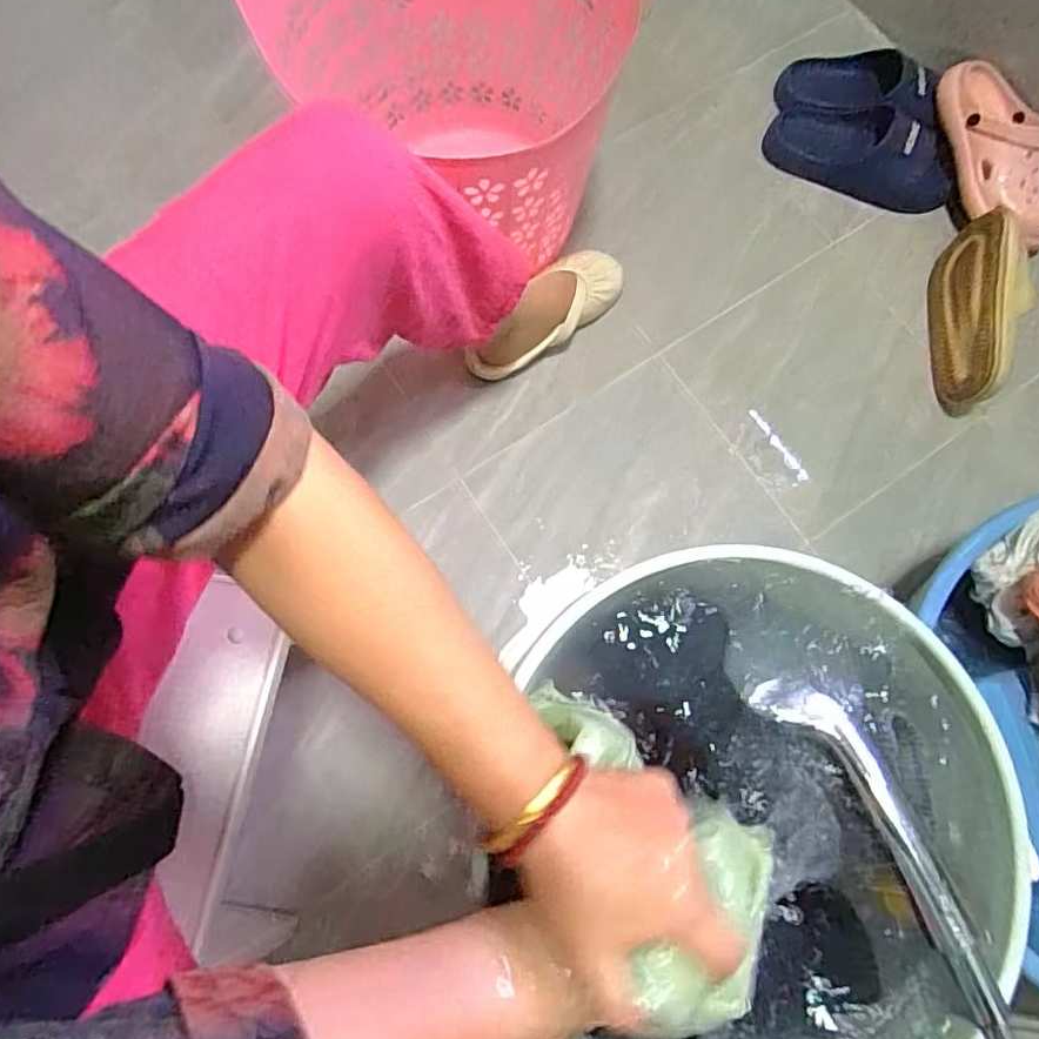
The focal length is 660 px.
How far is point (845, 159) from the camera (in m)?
0.932
